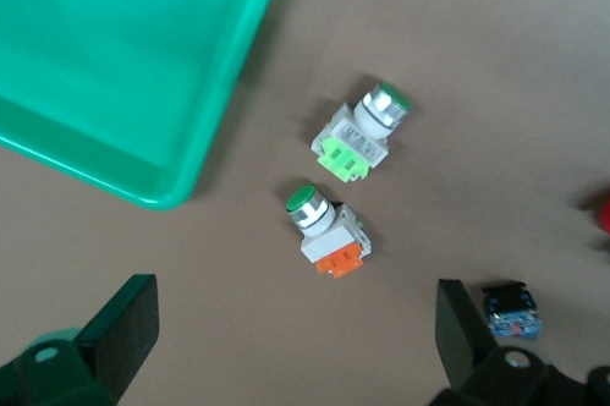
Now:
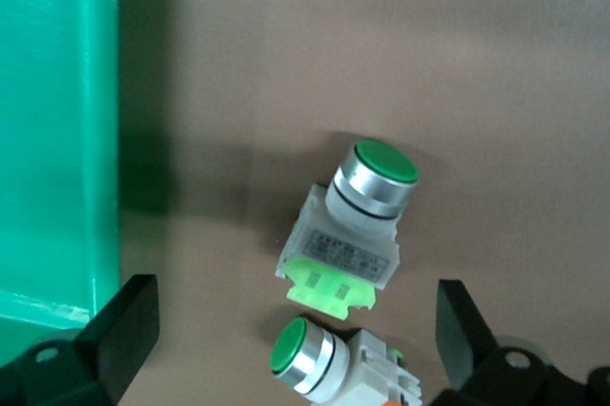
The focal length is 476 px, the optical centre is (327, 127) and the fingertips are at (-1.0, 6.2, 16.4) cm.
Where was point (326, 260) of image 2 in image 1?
[347, 143]
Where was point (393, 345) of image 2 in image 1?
[359, 218]
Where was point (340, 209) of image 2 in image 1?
[363, 115]
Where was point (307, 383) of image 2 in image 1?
[307, 222]
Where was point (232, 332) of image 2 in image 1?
[262, 187]
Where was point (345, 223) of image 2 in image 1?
[363, 124]
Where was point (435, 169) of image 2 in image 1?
[418, 110]
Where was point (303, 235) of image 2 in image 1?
[339, 125]
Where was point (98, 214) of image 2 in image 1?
[226, 79]
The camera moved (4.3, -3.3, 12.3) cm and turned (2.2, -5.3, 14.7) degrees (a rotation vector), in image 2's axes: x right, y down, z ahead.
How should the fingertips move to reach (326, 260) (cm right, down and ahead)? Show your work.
Match in image 1: (347, 143)
Lens distortion: small
Without the rotation = (347, 143) rotated by (-2.2, 5.3, -14.7) degrees = (397, 150)
Parallax in y = 150 - 260 = -110 px
Pixels from centre = 150 - 127 = 23 px
Depth = (focal length * move down - pixels from centre * move ahead) / parallax = (476 * (-3.3) - 23 * 12.3) / (-110) = (-1570.8 - 282.9) / (-110) = -1853.7 / (-110) = 16.9 cm
Right of the camera = (x - centre x) * depth / focal length = (326 - 327) * 16.9 / 476 = 0.0 cm
Down from the camera = (y - centre y) * depth / focal length = (260 - 127) * 16.9 / 476 = 4.7 cm
Offset = (right, down, depth) - fingertips = (0.0, 4.7, 16.9) - (-1.0, 6.2, 16.4) = (1.0, -1.5, 0.5) cm
Between the fingers? maybe
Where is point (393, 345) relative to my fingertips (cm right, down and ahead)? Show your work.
Match in image 1: (359, 218)
Lens distortion: small
Without the rotation = (359, 218) rotated by (-2.2, 5.3, -14.7) degrees = (429, 221)
Parallax in y = 221 - 345 = -124 px
Pixels from centre = 221 - 127 = 94 px
Depth = (focal length * move down - pixels from centre * move ahead) / parallax = (476 * (-3.3) - 94 * 12.3) / (-124) = (-1570.8 - 1156.2) / (-124) = -2727 / (-124) = 22.0 cm
Right of the camera = (x - centre x) * depth / focal length = (393 - 327) * 22.0 / 476 = 3.1 cm
Down from the camera = (y - centre y) * depth / focal length = (345 - 127) * 22.0 / 476 = 10.1 cm
Offset = (right, down, depth) - fingertips = (3.1, 10.1, 22.0) - (-1.0, 6.2, 16.4) = (4.1, 3.9, 5.6) cm
Between the fingers? no
